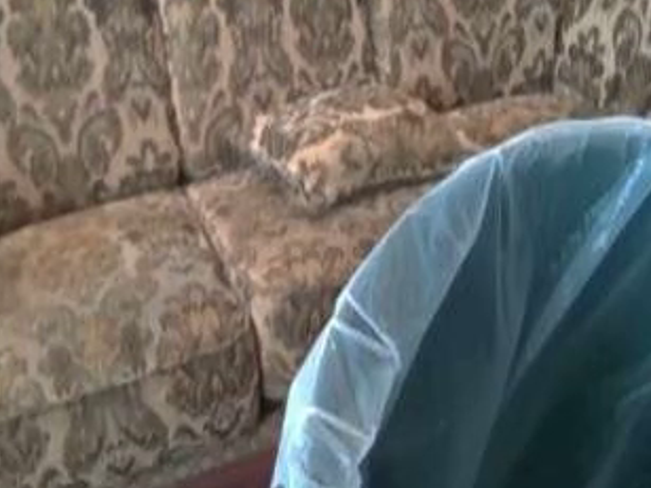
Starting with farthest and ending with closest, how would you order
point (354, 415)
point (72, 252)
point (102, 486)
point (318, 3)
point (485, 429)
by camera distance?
1. point (318, 3)
2. point (72, 252)
3. point (102, 486)
4. point (485, 429)
5. point (354, 415)

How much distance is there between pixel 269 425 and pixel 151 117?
71.6 cm

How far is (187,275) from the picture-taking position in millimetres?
1269

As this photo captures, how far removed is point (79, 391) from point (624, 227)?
95.9cm

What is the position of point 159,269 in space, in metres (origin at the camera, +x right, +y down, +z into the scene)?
(-0.317, 0.035, 1.285)

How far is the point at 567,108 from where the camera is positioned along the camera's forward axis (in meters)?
1.794

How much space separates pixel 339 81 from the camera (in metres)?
1.776

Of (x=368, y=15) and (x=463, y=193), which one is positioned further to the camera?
(x=368, y=15)

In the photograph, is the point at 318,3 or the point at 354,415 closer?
the point at 354,415

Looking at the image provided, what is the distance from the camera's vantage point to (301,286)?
1.206m

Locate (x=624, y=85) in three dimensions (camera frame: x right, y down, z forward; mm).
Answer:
(738, -294, 1801)

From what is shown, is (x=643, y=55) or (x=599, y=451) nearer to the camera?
(x=599, y=451)

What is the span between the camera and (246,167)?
167.3cm

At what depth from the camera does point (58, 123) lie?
1.530 metres

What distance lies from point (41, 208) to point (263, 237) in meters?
0.562

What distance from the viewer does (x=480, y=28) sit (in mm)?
1888

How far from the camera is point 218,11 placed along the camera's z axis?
165.2cm

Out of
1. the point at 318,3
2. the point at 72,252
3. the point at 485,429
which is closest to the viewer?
the point at 485,429

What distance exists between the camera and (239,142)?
5.491 feet

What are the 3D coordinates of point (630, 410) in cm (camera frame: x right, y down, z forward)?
(13.0, 5.4, 30.5)

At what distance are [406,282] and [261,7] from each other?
4.940 ft

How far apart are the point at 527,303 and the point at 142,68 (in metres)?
1.454

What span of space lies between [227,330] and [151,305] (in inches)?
5.51
